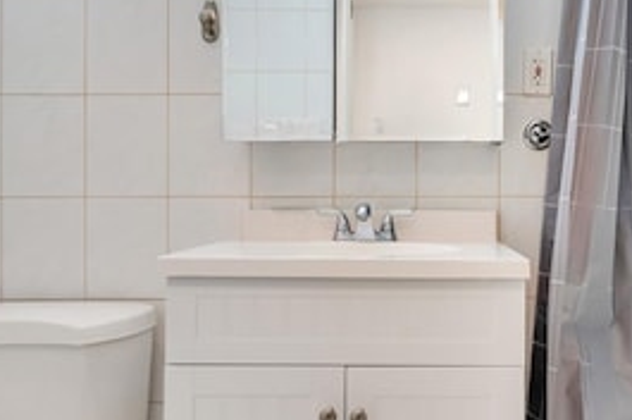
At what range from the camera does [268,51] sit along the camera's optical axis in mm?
1600

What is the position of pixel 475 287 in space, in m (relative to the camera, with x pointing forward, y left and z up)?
(1.18, -0.30, -0.14)

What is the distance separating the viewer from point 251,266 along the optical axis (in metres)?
1.25

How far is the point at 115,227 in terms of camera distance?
1.75 m

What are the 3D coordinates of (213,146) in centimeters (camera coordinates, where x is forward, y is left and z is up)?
(171, 24, 16)

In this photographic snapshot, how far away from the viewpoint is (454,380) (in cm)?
120

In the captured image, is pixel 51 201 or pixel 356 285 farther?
pixel 51 201

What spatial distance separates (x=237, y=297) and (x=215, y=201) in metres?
0.49

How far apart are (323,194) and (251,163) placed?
20cm

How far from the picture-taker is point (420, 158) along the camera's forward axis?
63.7 inches

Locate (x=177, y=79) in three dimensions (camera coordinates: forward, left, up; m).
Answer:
(1.72, 0.33, 0.33)

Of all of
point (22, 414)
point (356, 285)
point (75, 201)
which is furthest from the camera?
point (75, 201)

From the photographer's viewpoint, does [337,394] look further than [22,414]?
No

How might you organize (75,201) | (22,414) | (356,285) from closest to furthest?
(356,285)
(22,414)
(75,201)

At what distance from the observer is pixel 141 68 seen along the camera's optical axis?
68.2 inches

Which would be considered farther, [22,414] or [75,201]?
[75,201]

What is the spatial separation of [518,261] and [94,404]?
96 centimetres

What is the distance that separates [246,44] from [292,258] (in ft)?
2.03

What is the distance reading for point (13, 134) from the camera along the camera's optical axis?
5.87ft

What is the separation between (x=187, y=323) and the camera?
1.29m

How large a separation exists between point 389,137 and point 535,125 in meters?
0.37

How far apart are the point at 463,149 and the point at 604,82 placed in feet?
1.40

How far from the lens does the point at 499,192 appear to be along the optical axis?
1592 mm
